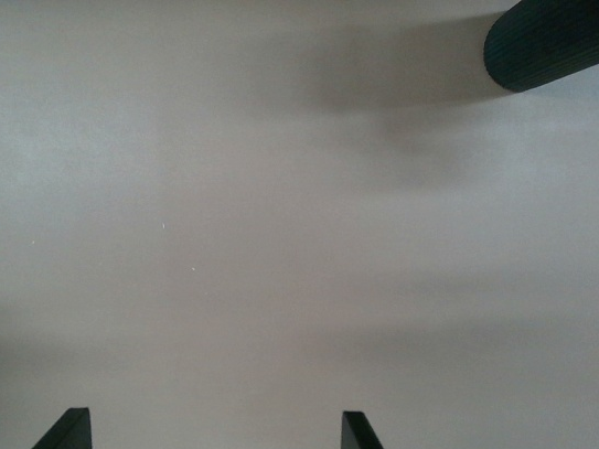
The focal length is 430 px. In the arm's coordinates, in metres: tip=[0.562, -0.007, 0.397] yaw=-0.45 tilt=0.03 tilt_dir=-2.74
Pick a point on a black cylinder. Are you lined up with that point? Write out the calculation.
Black cylinder: at (544, 41)
Going straight down, the gripper lands at: (243, 269)
Gap right in the picture ≈ 0.282 m
Gap up in the picture ≈ 0.231 m
Picture right, in the arm's axes = (cos(yaw), sin(yaw)) = (cos(-0.45), sin(-0.45)) = (0.900, -0.435)
Picture up, in the arm's axes = (-sin(yaw), cos(yaw)) = (0.435, 0.900)
Move = gap right × picture right + gap up × picture up = 0.282 × (0.900, -0.435) + 0.231 × (0.435, 0.900) = (0.354, 0.085) m
Goal = tip + move = (0.562, -0.007) + (0.354, 0.085) = (0.916, 0.078) m
Distance to move = √(0.354² + 0.085²) = 0.364 m
Lined up (within 0.02 m)? 0.364 ≥ 0.02, so no
